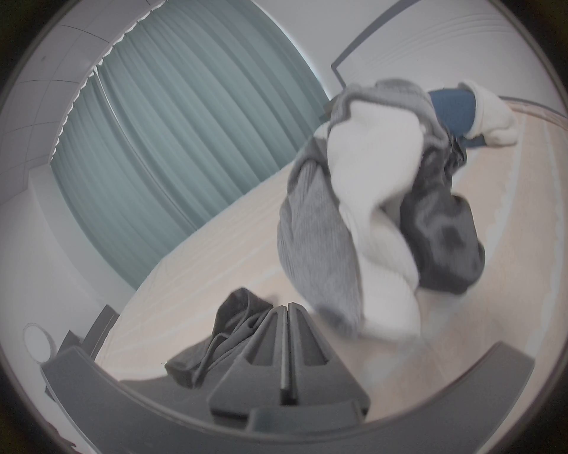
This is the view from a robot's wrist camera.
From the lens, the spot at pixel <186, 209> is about 132.6cm away.
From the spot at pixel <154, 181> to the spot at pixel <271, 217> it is 149.6cm.
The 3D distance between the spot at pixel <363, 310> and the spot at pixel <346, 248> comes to 4.2cm.
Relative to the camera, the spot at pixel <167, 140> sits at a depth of 103.4cm.
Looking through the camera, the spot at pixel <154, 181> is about 115.8cm away.
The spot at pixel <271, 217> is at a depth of 36.2cm.
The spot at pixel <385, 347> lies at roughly 7.2cm from the camera.
